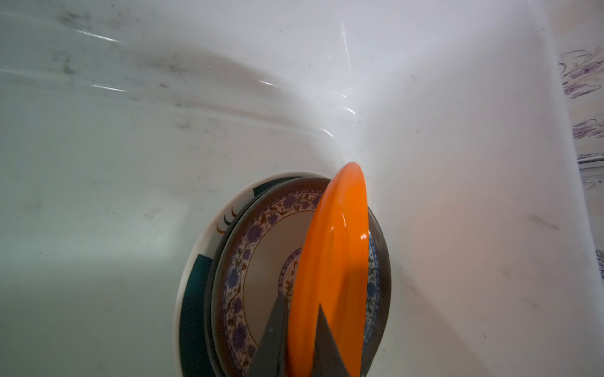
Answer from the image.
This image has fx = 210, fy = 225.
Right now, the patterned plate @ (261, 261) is 5.9cm from the gripper tips.
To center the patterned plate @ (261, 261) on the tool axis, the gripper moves 2.6cm to the left and 2.3cm down.
